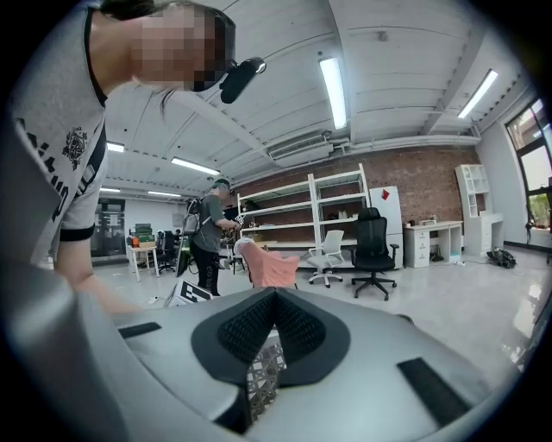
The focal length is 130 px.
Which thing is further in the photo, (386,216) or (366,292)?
(386,216)

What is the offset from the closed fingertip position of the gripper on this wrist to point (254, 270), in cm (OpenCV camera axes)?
(-24.0, 52.6, 128.5)

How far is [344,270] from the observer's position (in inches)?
85.11

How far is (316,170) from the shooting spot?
280.8 cm

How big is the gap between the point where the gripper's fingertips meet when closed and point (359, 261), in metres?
1.79

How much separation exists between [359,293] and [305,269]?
1.23m

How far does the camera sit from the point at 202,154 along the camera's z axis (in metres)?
2.42

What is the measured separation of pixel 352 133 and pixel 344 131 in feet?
0.75

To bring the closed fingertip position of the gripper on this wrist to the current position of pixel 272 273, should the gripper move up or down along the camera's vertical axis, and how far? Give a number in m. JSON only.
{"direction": "down", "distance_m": 0.527}

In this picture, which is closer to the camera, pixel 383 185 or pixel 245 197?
pixel 383 185

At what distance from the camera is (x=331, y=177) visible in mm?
2139

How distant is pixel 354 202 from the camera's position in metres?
2.39

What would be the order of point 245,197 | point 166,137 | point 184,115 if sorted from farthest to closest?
1. point 245,197
2. point 166,137
3. point 184,115

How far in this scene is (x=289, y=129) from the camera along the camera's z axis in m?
2.06

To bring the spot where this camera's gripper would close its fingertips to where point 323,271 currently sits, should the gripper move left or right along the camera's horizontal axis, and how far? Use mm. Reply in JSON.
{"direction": "right", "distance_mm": 782}

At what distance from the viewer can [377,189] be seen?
1821 millimetres

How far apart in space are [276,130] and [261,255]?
210.7 cm

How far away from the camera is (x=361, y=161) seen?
7.669 ft

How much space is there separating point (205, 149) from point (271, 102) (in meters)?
1.61

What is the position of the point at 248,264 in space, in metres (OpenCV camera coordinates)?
(-0.313, 0.524, 1.435)

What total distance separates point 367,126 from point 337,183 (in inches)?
51.51

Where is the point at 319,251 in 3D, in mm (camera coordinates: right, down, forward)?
(753, 561, 2145)

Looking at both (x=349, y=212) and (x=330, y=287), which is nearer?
(x=330, y=287)

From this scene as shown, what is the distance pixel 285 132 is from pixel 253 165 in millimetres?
1345

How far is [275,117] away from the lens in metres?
1.75

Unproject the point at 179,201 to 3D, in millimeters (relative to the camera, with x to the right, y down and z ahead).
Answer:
(-3949, -724, 4601)

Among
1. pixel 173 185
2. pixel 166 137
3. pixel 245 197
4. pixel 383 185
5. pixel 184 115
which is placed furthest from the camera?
pixel 173 185
